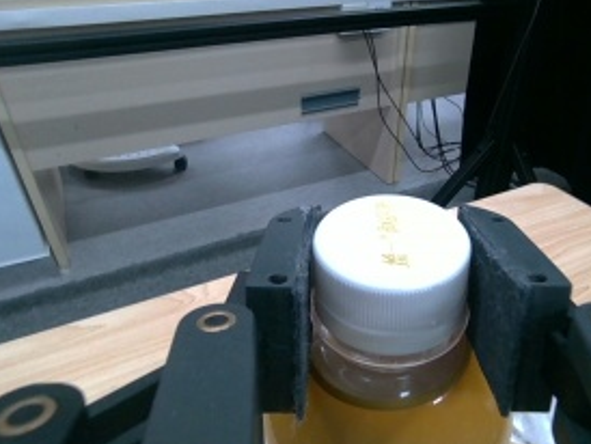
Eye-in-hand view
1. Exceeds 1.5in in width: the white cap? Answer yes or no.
no
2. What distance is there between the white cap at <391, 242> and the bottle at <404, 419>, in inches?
Around 1.2in, point to point.
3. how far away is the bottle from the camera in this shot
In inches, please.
I'd estimate 3.1in.
